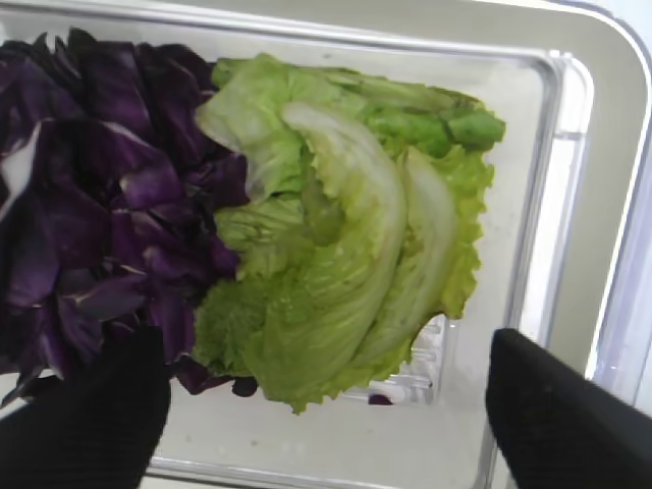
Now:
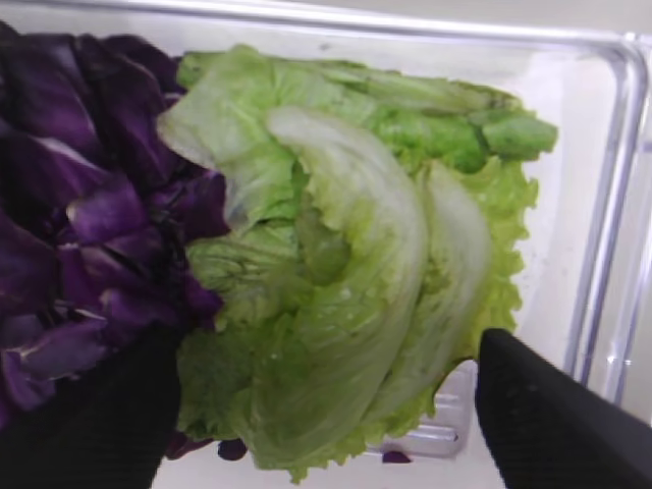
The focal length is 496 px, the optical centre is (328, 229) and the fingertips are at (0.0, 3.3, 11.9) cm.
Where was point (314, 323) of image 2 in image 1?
[315, 273]
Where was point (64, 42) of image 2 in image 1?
[127, 48]
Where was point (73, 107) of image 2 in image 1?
[133, 98]
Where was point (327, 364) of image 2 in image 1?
[325, 307]
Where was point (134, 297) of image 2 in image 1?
[171, 255]
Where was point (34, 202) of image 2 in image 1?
[93, 174]
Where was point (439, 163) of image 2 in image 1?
[414, 149]
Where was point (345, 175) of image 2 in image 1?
[342, 155]
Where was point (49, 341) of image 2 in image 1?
[98, 291]
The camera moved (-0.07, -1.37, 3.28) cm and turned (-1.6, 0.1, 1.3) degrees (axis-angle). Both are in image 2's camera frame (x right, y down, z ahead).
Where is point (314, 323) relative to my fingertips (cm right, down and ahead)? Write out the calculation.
In image 1: (315, 273)
Lens distortion: small
Corrected for the turn = (315, 273) rotated by (1.6, -0.1, -1.3) degrees = (315, 259)
Shift in y = 259 - 323 = -64 px
Pixels from centre = 259 - 229 = 30 px
Depth = (focal length * move down - pixels from centre * move ahead) / shift = (496 * (-1.37) - 30 * 3.28) / (-64) = (-679.52 - 98.4) / (-64) = -777.92 / (-64) = 12.2 cm
Right of the camera = (x - centre x) * depth / focal length = (314 - 328) * 12.2 / 496 = -0.3 cm
Down from the camera = (y - centre y) * depth / focal length = (323 - 229) * 12.2 / 496 = 2.3 cm
Offset = (right, down, depth) - fingertips = (-0.3, 2.3, 12.2) - (0.0, 3.3, 11.9) = (-0.3, -1.0, 0.3) cm
Would closing now pinch that exact spot? maybe
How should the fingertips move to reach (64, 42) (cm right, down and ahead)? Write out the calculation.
In image 1: (127, 48)
Lens distortion: small
Corrected for the turn = (127, 48) rotated by (1.6, -0.1, -1.3) degrees = (120, 37)
Shift in x = 120 - 64 = 56 px
Pixels from centre = 120 - 328 = -208 px
Depth = (focal length * move right - pixels from centre * move ahead) / shift = (496 * (-0.07) - (-208) * 3.28) / 56 = (-34.72 - (-682.24)) / 56 = 647.52 / 56 = 11.6 cm
Right of the camera = (x - centre x) * depth / focal length = (64 - 328) * 11.6 / 496 = -6.2 cm
Down from the camera = (y - centre y) * depth / focal length = (42 - 229) * 11.6 / 496 = -4.4 cm
Offset = (right, down, depth) - fingertips = (-6.2, -4.4, 11.6) - (0.0, 3.3, 11.9) = (-6.2, -7.7, -0.3) cm
Would closing now pinch that exact spot? no
